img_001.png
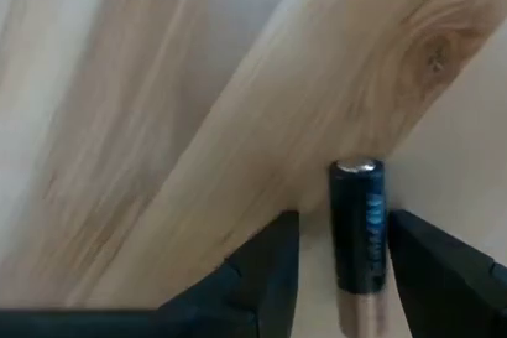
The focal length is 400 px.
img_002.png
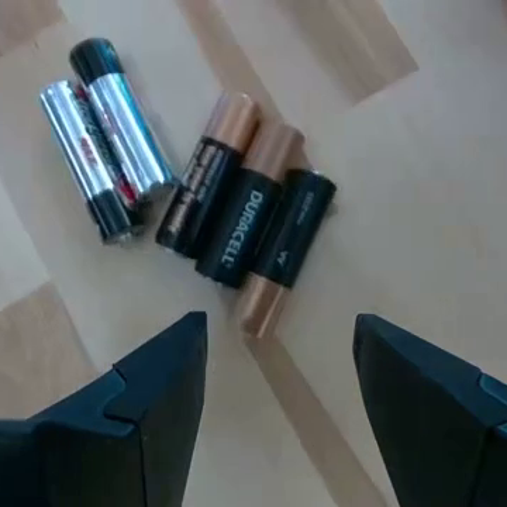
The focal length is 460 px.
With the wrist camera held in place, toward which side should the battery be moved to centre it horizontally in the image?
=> right
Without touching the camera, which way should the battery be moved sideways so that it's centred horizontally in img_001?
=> left
